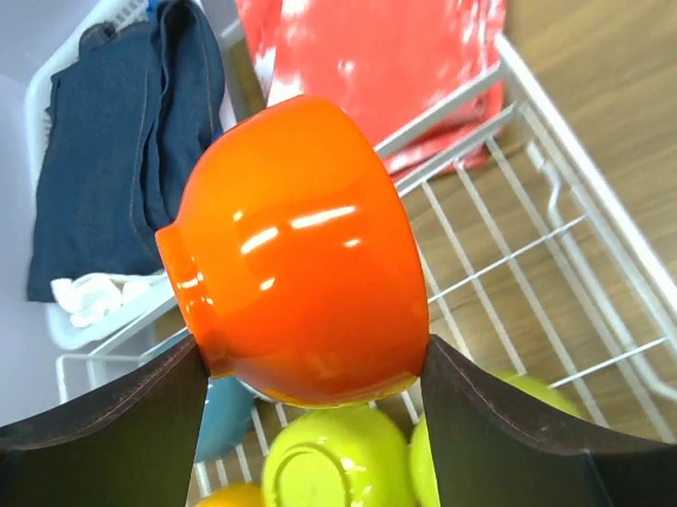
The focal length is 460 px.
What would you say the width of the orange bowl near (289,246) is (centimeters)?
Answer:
About 7 cm
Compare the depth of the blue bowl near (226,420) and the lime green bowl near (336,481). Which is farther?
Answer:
The blue bowl
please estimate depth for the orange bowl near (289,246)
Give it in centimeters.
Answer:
About 12 cm
